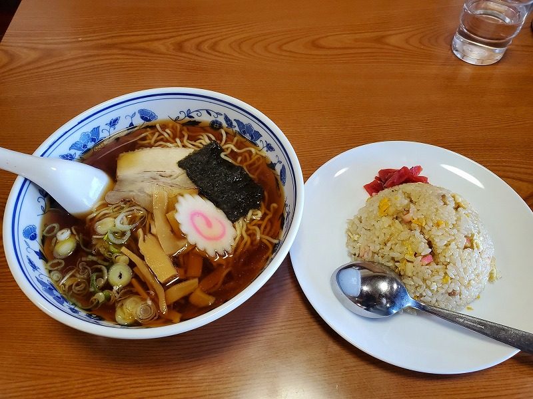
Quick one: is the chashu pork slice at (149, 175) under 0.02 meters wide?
nope
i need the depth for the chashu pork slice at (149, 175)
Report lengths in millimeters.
Its depth is about 376 millimeters.
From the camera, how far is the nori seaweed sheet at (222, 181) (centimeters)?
Roughly 37.0 centimeters.
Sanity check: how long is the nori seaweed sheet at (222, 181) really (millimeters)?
I'd guess 58 millimeters.
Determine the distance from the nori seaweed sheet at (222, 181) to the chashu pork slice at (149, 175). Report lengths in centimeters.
It comes to 5.2 centimeters.
